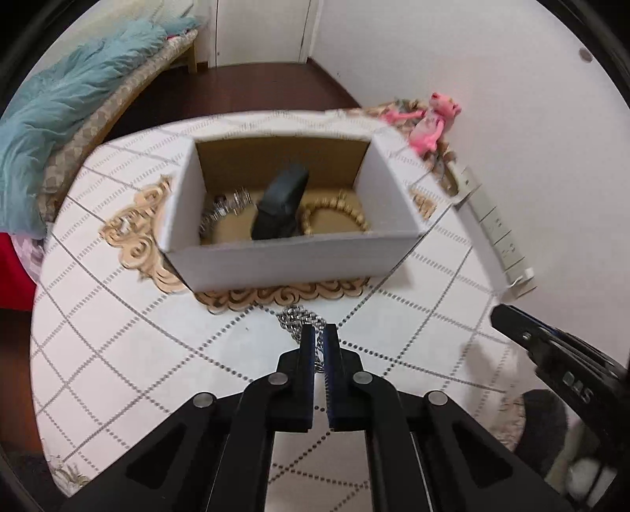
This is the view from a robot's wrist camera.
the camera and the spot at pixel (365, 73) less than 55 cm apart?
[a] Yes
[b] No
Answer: [b]
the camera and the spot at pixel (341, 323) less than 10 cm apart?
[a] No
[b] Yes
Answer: [a]
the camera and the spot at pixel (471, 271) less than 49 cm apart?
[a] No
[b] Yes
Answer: [b]
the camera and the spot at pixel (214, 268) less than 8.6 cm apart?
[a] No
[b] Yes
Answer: [a]
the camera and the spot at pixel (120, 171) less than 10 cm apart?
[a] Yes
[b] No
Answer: [b]
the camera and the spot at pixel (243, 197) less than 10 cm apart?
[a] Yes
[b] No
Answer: [b]
